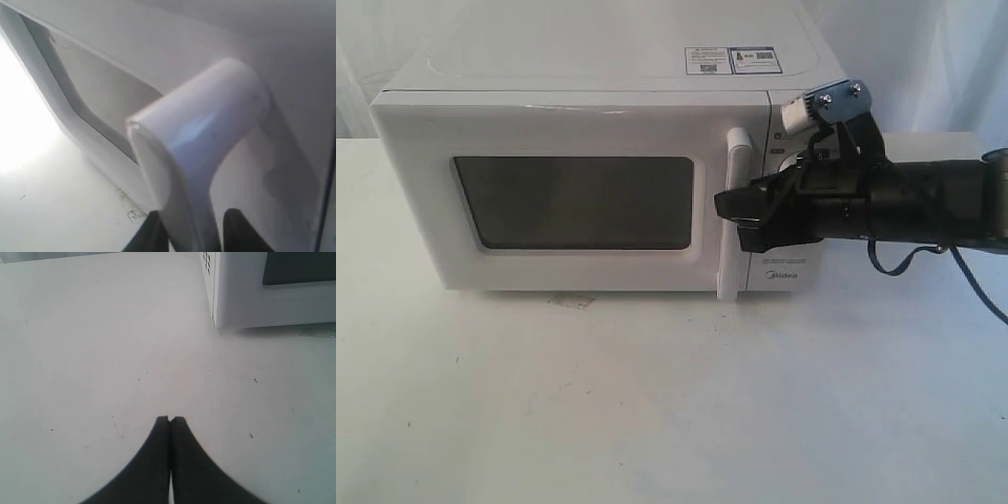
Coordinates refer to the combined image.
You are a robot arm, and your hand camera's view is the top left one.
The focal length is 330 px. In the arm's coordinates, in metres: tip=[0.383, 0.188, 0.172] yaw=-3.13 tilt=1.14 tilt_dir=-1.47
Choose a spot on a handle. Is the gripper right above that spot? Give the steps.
Handle: at (195, 136)
Where the gripper would land: (191, 244)
Offset right in the picture ≈ 0.008 m
Offset up in the picture ≈ 0.000 m
Picture right, in the arm's axes = (cos(yaw), sin(yaw)) = (cos(-3.13), sin(-3.13)) = (-1.000, -0.012)
Picture up, in the arm's axes = (-sin(yaw), cos(yaw)) = (0.012, -1.000)
Move = offset right × picture right + offset up × picture up = 0.008 × (-1.000, -0.012) + 0.000 × (0.012, -1.000) = (-0.008, 0.000) m
Goal = tip + move = (0.383, 0.188) + (-0.008, 0.000) = (0.375, 0.188) m
Distance to move = √((-0.008)² + 0.000²) = 0.008 m
Lined up (within 0.02 m)? 0.008 < 0.02, so yes
